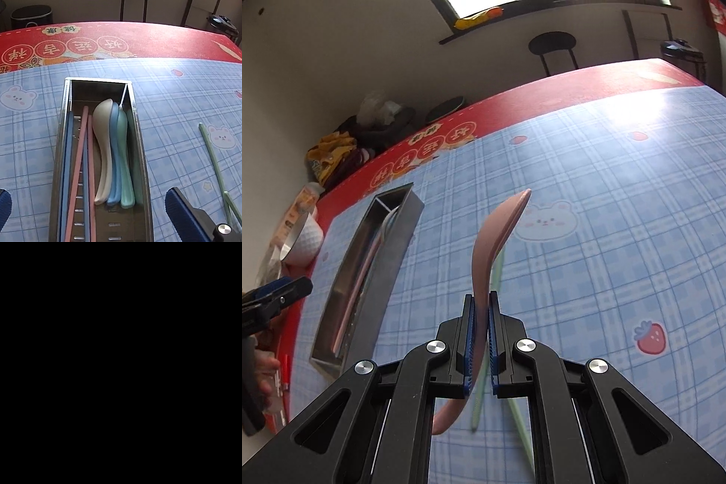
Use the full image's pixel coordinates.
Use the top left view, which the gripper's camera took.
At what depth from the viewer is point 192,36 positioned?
58.5cm

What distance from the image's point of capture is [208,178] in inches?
9.92

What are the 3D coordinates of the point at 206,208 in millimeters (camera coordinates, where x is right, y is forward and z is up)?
(120, 221, -114)

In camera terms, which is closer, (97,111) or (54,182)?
(54,182)

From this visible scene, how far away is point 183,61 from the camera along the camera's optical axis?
444 millimetres

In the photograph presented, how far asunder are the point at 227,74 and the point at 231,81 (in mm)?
33

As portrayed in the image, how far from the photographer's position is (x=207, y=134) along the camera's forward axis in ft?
1.003

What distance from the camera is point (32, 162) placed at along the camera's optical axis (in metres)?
0.213

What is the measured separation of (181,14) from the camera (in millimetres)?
1363

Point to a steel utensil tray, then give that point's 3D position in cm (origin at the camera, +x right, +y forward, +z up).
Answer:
(57, 165), at (-6.2, 17.9, -4.4)

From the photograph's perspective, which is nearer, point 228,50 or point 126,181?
point 126,181

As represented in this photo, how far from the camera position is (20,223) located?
165 millimetres

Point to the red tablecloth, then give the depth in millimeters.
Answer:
(119, 37), 459 millimeters

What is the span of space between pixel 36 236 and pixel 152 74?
0.341 meters

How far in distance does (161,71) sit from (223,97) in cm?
15.7

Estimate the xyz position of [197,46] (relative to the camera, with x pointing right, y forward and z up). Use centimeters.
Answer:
(24.4, 53.3, 23.0)

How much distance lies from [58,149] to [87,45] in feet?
0.979

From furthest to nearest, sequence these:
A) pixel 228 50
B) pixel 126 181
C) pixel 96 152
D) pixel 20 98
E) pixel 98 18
pixel 98 18 > pixel 228 50 > pixel 20 98 > pixel 96 152 > pixel 126 181

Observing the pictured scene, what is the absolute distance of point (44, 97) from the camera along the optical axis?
28.5 centimetres
